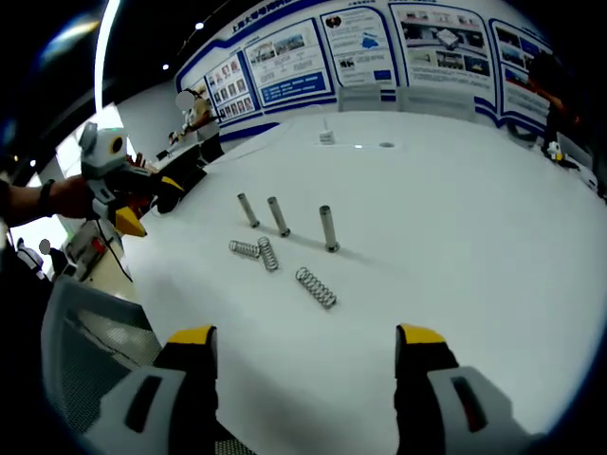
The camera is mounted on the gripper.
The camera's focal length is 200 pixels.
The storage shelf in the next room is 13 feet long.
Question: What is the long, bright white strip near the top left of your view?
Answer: It is a strip light that is switched on.

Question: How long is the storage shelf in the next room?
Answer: The storage shelf in the next room is 13 feet long.

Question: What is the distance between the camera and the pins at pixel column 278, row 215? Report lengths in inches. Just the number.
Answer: 9.9

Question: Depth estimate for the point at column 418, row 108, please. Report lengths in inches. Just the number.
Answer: 29.2

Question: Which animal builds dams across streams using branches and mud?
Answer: Beavers build dams across streams using branches and mud.

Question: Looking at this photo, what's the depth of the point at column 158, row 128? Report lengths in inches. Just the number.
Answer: 117.4

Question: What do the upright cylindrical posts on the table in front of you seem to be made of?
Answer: Shiny metal

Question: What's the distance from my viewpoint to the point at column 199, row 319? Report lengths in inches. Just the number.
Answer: 7.8

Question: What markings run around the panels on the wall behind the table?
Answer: The wall panels are outlined with blue borders.

